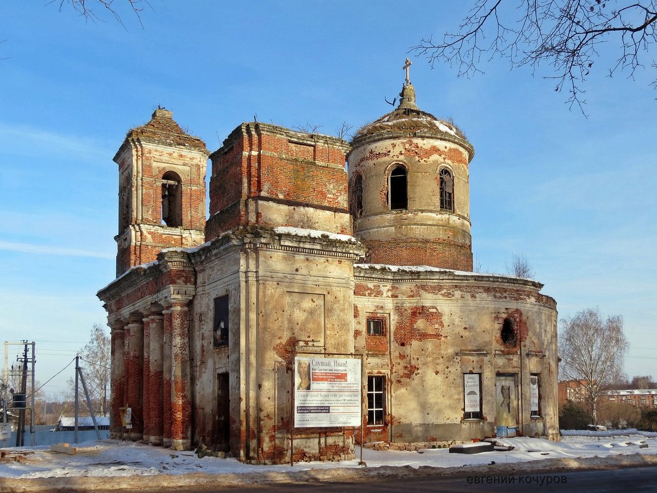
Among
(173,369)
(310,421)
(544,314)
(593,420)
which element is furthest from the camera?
(593,420)

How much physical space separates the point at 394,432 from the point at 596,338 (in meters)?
31.2

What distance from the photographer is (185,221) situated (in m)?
23.6

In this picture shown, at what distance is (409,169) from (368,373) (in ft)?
23.8

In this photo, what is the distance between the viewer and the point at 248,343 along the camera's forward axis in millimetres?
15642

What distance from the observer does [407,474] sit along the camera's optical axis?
45.9 ft

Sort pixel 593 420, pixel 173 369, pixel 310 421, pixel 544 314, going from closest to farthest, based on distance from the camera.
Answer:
pixel 310 421 < pixel 173 369 < pixel 544 314 < pixel 593 420

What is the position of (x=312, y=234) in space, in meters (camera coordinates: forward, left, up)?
(16.51, 0.38, 0.27)

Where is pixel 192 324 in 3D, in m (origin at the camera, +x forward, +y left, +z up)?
(18.46, 3.56, -2.04)

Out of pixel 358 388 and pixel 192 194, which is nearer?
pixel 358 388

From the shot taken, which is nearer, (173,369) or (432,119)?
(173,369)

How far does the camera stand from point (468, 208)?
24.3 meters

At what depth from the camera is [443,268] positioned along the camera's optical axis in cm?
2247

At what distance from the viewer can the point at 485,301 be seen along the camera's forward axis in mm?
20813

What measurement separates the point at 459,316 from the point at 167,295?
829cm

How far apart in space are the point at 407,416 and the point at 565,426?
19.0 m

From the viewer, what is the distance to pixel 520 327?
2129cm

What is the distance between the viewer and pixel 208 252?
1744 cm

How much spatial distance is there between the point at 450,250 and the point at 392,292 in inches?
133

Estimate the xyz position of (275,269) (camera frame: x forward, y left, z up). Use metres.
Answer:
(16.14, 1.20, -0.53)

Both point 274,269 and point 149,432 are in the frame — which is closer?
point 274,269

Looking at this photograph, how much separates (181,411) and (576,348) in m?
34.5

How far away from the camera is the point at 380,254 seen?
23.1m
